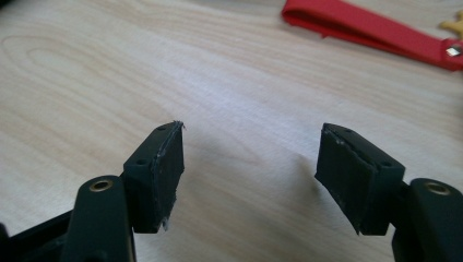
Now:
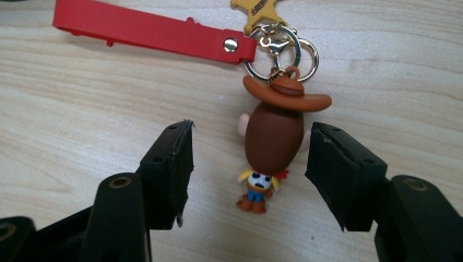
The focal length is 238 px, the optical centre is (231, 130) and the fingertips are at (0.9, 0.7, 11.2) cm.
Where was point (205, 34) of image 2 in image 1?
[427, 40]
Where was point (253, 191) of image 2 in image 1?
out of view
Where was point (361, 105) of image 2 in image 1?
out of view
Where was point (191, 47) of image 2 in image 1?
[414, 47]
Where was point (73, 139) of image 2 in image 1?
[274, 109]
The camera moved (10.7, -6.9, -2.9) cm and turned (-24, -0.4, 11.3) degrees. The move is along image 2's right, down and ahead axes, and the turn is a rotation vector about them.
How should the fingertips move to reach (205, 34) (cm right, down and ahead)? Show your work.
Same point in image 1: (427, 40)
Lens distortion: small
With the camera's turn undone = (427, 40) rotated by (24, 0.4, -11.3) degrees = (462, -166)
Parallax in x = 462 − 205 = 257 px
Pixels from centre = 462 − 231 = 231 px
Depth = (focal length × move right − pixels from centre × move ahead) / parallax = (238 × 10.7 − 231 × (-2.9)) / 257 = (2546.6 − (-669.9)) / 257 = 3216.5 / 257 = 12.5 cm
Right of the camera = (x − centre x) × depth / focal length = (205 − 231) × 12.5 / 238 = -1.4 cm
Down from the camera = (y − centre y) × depth / focal length = (34 − 130) × 12.5 / 238 = -5.0 cm
From the fingertips = (right, down, depth) − fingertips = (-1.4, -5.0, 12.5) − (0.9, 0.7, 11.2) = (-2.3, -5.7, 1.3) cm
Would the fingertips close on that exact spot? no
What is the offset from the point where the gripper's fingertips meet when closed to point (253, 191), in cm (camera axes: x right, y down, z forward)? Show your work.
Same point in image 1: out of view, so can't triangulate
Depth ≈ 12.0 cm
Right of the camera = (x − centre x) × depth / focal length = (253 − 231) × 12.0 / 238 = 1.1 cm
Down from the camera = (y − centre y) × depth / focal length = (191 − 130) × 12.0 / 238 = 3.1 cm
From the fingertips = (right, down, depth) − fingertips = (1.1, 3.1, 12.0) − (0.9, 0.7, 11.2) = (0.2, 2.4, 0.8) cm
Would the fingertips close on that exact spot? no
